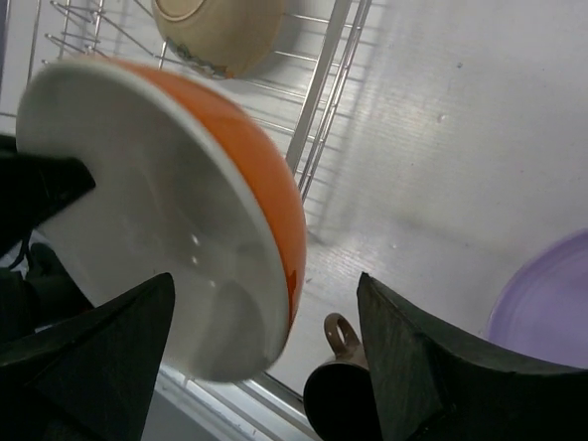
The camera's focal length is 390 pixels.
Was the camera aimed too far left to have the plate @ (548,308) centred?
yes
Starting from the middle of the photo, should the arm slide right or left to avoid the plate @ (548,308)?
left
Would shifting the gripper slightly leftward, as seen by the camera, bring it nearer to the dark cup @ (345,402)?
no
